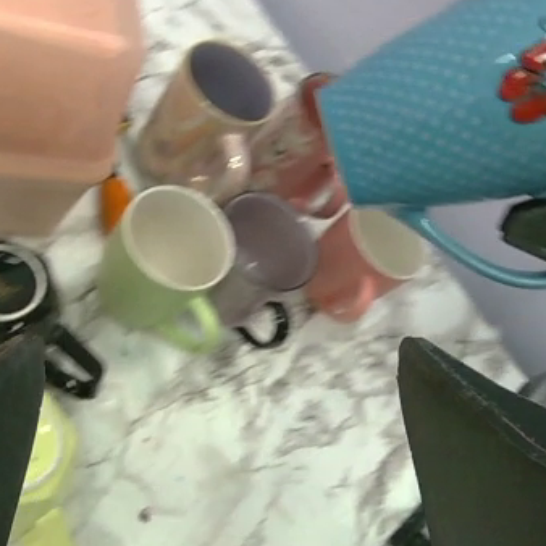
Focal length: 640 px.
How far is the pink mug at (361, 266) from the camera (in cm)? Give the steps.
True size ≈ 7.3 cm
Edges: (326, 231), (386, 291)
Apparent size = sqrt((386 - 326)^2 + (291 - 231)^2) = 85 px
Depth = focal length * true size / apparent size = 640 * 7.3 / 85 = 55.0 cm
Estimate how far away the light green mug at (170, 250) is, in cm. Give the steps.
True size ≈ 11.3 cm
Edges: (155, 332), (183, 188)
Apparent size = sqrt((183 - 155)^2 + (332 - 188)^2) = 147 px
Depth = focal length * true size / apparent size = 640 * 11.3 / 147 = 49.2 cm
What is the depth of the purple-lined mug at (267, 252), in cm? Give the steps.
True size ≈ 13.1 cm
Edges: (253, 345), (276, 197)
Apparent size = sqrt((276 - 253)^2 + (345 - 197)^2) = 150 px
Depth = focal length * true size / apparent size = 640 * 13.1 / 150 = 55.9 cm
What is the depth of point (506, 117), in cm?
21.6
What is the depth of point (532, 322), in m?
0.726
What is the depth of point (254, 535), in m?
0.479
